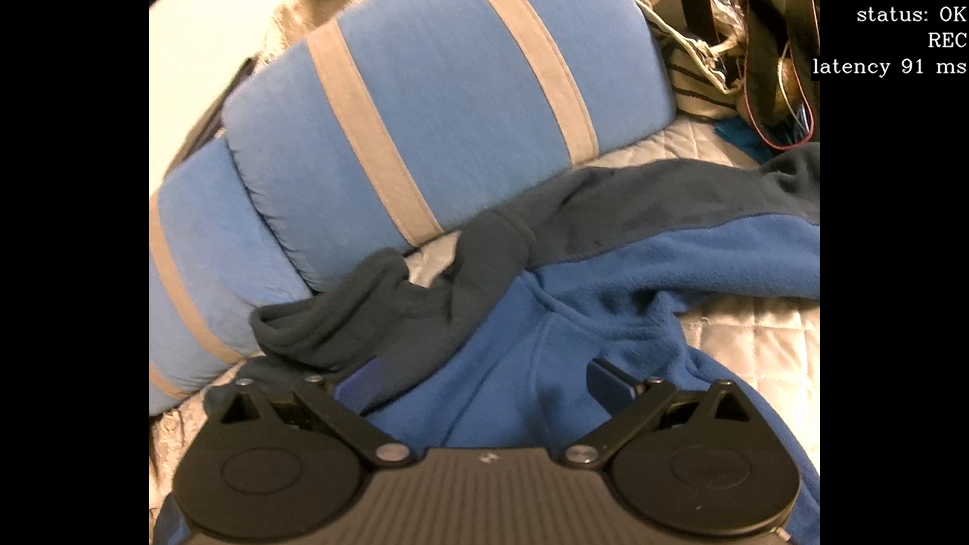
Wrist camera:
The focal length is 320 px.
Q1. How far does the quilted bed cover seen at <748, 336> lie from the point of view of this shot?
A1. Roughly 17.2 centimeters

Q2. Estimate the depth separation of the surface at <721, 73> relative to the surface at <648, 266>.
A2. Roughly 7.5 centimeters

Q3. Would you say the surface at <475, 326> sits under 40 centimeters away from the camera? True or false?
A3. True

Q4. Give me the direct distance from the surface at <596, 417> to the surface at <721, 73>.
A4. Roughly 46.0 centimeters

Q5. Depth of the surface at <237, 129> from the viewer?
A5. Roughly 30.6 centimeters

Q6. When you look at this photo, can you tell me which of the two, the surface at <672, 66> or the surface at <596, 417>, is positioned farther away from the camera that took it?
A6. The surface at <672, 66>

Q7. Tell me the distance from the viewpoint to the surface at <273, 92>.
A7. Roughly 29.7 centimeters

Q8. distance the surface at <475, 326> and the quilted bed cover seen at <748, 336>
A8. Roughly 21.0 centimeters

